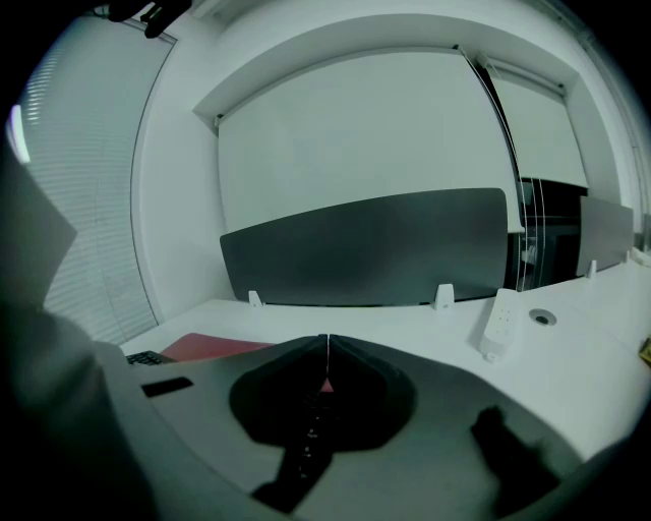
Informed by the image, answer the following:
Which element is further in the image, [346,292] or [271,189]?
[271,189]

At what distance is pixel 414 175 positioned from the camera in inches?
15.96

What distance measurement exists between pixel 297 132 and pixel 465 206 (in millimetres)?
588

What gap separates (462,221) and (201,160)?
3.416 feet

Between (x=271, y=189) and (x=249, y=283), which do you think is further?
(x=271, y=189)

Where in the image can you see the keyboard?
(151, 357)

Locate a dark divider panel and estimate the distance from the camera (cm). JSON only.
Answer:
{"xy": [366, 249], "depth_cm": 31.7}

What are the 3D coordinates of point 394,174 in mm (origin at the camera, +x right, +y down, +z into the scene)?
(207, -267, 424)

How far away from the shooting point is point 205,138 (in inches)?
22.15

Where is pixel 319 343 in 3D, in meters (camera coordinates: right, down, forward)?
(-0.005, 0.056, 0.097)

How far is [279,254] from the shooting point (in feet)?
1.276

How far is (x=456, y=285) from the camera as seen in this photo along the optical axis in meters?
0.273

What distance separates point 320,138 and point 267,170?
245mm

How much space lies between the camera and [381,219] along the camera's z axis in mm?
291

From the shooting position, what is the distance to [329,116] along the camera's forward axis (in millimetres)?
432

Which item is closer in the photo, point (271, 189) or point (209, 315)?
point (209, 315)

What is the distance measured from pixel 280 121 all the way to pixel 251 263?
0.573 meters

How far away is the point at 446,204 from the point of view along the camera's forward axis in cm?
24.3

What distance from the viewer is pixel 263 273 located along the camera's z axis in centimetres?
42.2
